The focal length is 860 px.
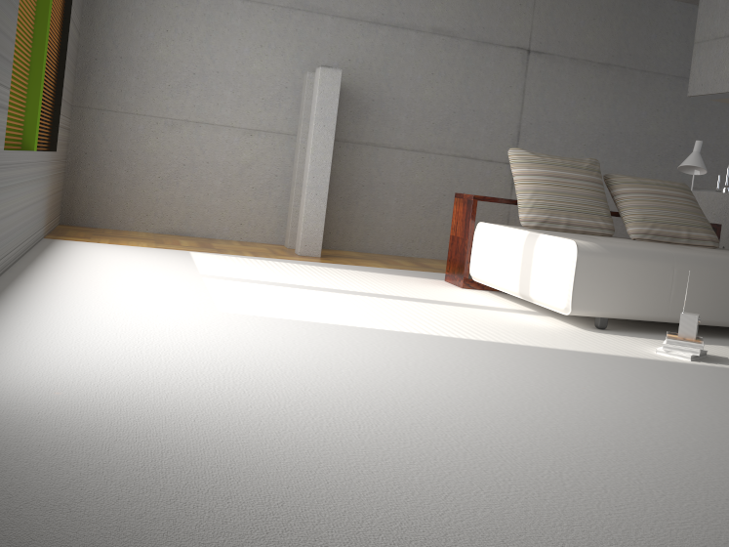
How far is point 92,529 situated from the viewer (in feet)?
5.65

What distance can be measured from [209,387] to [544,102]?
23.0 ft

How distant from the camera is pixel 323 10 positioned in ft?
27.5

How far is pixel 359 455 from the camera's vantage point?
233 cm

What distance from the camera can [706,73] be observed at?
8232mm

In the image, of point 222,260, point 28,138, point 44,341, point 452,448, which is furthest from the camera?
point 222,260

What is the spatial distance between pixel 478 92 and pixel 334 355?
5897mm

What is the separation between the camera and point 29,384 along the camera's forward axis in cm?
268

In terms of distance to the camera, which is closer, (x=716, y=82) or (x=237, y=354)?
(x=237, y=354)

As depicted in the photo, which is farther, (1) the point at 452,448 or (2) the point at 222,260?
(2) the point at 222,260

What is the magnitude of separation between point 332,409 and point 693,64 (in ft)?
23.3

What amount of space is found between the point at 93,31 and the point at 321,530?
7.07m

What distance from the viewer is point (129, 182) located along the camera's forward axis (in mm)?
8151

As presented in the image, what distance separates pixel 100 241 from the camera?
695 centimetres

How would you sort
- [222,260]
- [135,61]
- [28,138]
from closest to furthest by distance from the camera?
[28,138] < [222,260] < [135,61]

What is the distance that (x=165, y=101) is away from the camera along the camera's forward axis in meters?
8.13

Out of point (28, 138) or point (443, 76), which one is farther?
point (443, 76)

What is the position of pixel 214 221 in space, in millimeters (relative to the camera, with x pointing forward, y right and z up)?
(8392, -1445, 509)

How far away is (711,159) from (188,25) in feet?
19.6

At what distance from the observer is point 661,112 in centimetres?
945

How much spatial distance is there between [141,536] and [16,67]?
443cm

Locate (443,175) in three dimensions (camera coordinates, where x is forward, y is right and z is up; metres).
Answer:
(8.91, 0.82, 1.02)

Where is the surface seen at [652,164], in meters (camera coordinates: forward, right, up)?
(9.50, 3.24, 1.22)
